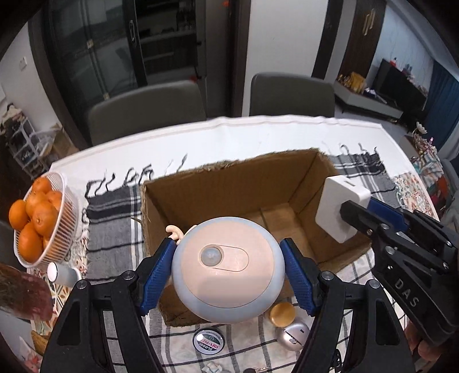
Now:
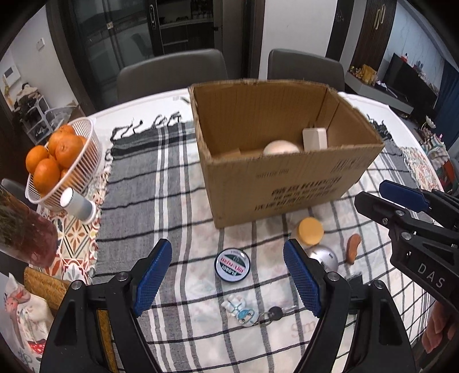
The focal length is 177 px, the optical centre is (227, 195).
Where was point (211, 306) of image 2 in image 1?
[194, 368]
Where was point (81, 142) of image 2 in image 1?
[54, 211]
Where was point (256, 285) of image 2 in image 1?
[231, 354]
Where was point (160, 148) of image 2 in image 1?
[132, 214]
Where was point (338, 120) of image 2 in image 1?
hidden
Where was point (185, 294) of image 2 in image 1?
[170, 359]
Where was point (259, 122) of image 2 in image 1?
[232, 199]
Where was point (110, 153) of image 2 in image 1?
[86, 214]
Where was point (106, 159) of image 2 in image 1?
[83, 221]
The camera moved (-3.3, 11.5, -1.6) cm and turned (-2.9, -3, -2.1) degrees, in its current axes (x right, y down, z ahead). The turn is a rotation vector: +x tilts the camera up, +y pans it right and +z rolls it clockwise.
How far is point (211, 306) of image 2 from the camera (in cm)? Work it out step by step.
In image 1: (194, 368)
Lens distortion: too large to triangulate
Estimated depth ≈ 20.9 cm
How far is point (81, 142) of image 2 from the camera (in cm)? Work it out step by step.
In image 1: (54, 211)
Lens distortion: too large to triangulate
Estimated depth ≈ 25.6 cm
